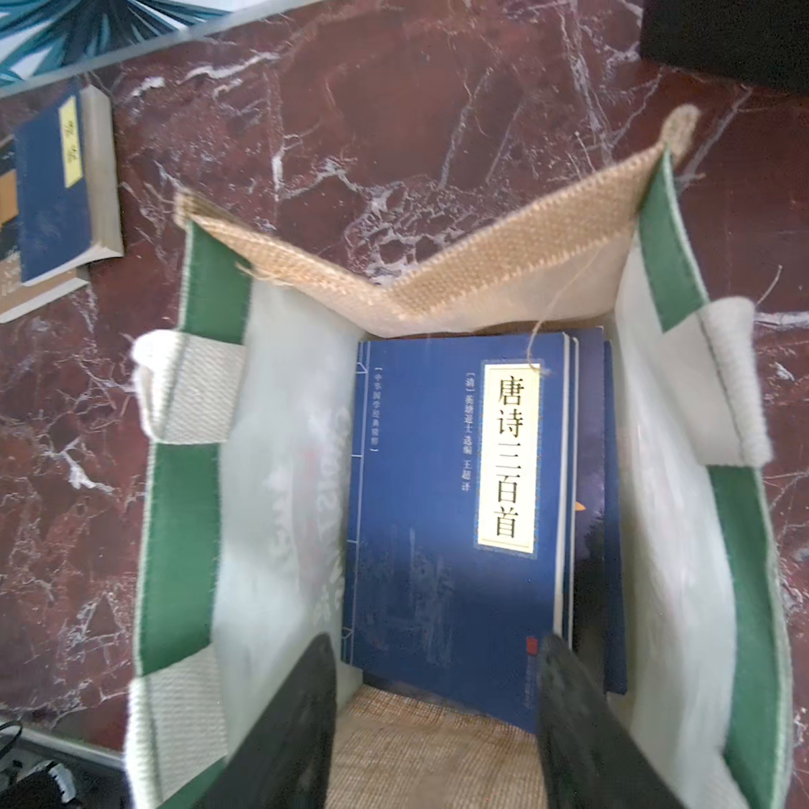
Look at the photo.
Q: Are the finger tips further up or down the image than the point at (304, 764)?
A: up
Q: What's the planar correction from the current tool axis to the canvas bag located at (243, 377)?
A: 7.9 centimetres to the left and 1.1 centimetres up
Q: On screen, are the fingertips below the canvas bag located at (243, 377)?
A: yes
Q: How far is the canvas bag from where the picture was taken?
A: 18.8 centimetres
